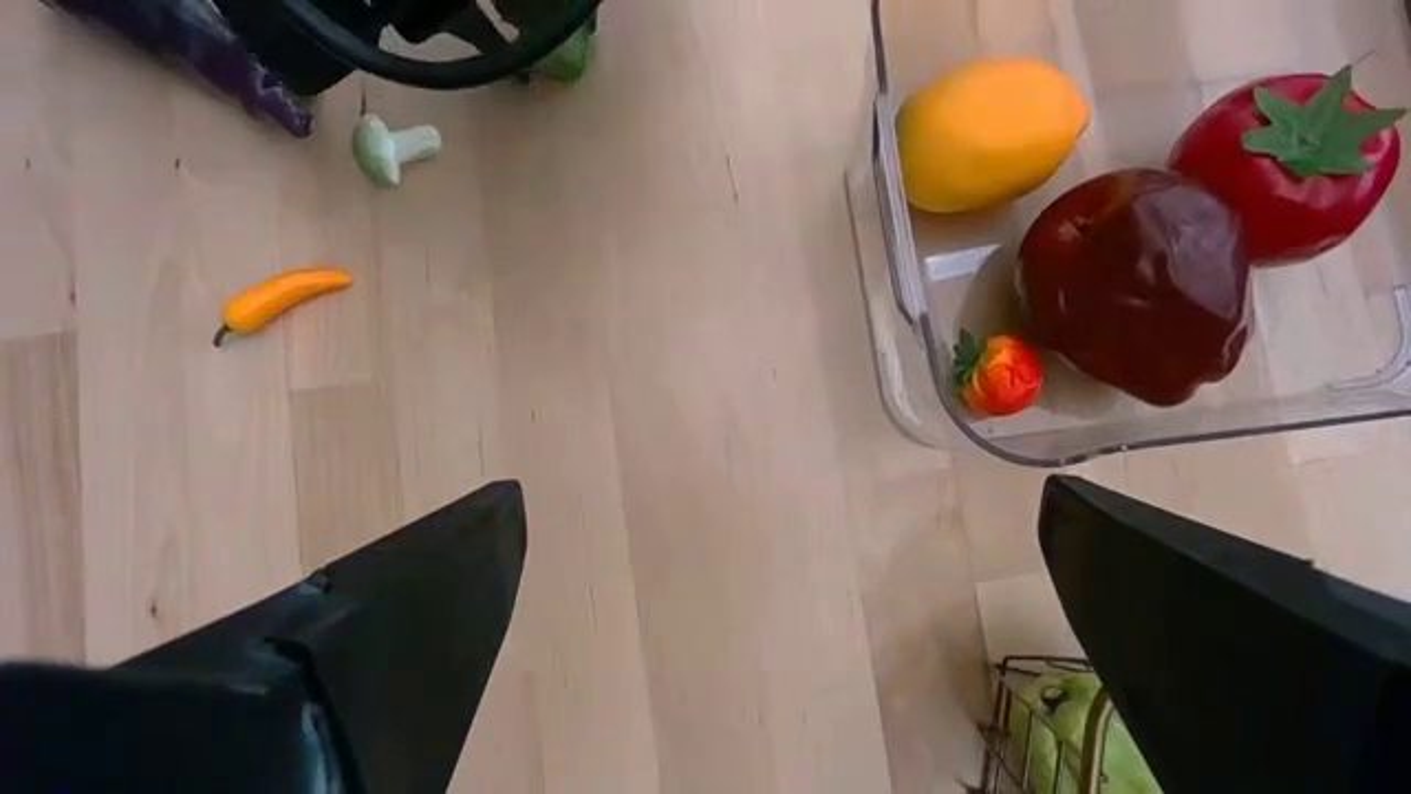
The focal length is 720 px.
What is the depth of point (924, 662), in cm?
29.5
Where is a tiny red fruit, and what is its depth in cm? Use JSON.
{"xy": [997, 373], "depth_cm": 27.9}
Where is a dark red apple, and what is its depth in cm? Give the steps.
Location: (1136, 274)
Edges: (1092, 377), (1190, 181)
Size in the image = √((1190 − 1092)² + (377 − 181)²) = 219 px
Physical size ≈ 7.2 cm
Distance = focal length × physical size ÷ size in the image = 720 × 7.2 ÷ 219 = 23.7 cm
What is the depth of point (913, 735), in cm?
29.1
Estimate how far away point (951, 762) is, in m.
0.290
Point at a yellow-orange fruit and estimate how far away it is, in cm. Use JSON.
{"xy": [991, 129], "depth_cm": 26.6}
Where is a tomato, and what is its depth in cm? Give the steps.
Location: (1301, 151)
Edges: (1241, 88), (1361, 223)
Size in the image = √((1361 − 1241)² + (223 − 88)²) = 181 px
Physical size ≈ 6.4 cm
Distance = focal length × physical size ÷ size in the image = 720 × 6.4 ÷ 181 = 25.5 cm
